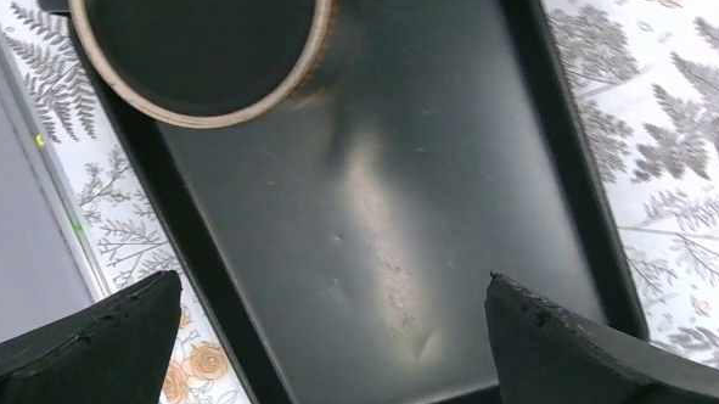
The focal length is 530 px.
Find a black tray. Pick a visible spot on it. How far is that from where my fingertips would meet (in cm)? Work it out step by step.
Where the fingertips would meet: at (329, 282), depth ~ 14.9 cm
Black tray: at (347, 207), depth ~ 32.1 cm
Forward = object depth - fingertip depth = 32.1 - 14.9 = 17.2 cm
Right of the fingertips ~ 0.8 cm
Down from the fingertips ~ -2.4 cm
Straight-line distance = sqrt(forward**2 + right**2 + down**2) = sqrt(17.2**2 + 0.8**2 + (-2.4)**2) = 17.4 cm
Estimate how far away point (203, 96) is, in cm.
20.2
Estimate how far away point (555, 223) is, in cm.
30.6
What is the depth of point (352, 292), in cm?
33.5
